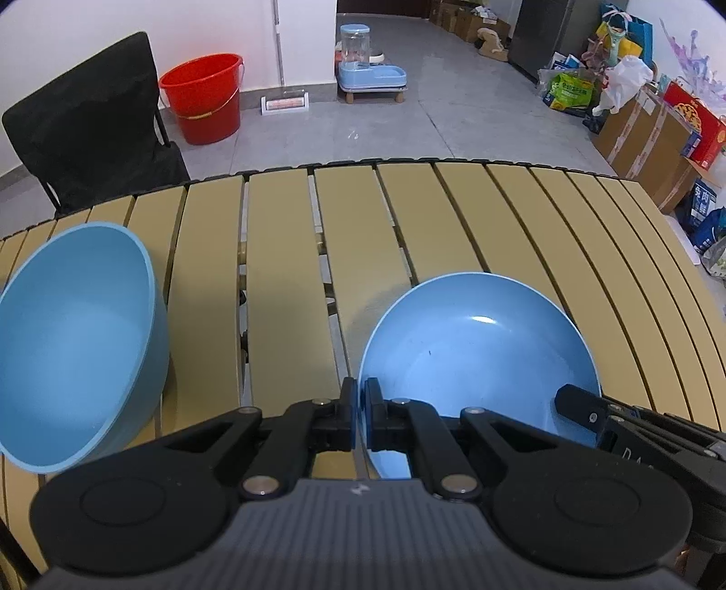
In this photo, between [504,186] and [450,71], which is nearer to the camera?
[504,186]

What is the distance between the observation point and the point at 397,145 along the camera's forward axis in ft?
3.824

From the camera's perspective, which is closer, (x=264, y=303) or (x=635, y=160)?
(x=264, y=303)

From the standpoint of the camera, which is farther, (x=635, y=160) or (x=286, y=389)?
(x=635, y=160)

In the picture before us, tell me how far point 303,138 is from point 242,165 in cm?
26.1

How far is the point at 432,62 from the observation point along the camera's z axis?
1.771m

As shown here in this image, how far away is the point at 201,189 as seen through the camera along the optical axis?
10.76 inches

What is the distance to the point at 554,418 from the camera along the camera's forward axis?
0.178 m

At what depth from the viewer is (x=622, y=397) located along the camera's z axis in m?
0.195

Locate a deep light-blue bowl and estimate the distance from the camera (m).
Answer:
[76, 341], 0.178 m

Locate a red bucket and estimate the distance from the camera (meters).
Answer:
[202, 102], 0.935 meters

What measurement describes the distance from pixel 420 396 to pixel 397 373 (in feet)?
0.064

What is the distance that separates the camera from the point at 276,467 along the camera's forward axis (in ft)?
0.209

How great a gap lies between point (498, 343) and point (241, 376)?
16.2cm

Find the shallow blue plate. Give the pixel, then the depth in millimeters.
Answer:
(481, 359), 201 millimeters

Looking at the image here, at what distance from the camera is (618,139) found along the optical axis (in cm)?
120.7

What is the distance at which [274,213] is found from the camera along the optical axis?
261 mm

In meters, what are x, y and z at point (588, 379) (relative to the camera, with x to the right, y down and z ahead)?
(0.136, 0.046, 0.169)

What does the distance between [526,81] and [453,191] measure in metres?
2.387

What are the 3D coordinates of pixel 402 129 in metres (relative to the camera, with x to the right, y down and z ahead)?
(0.158, -0.700, 1.231)
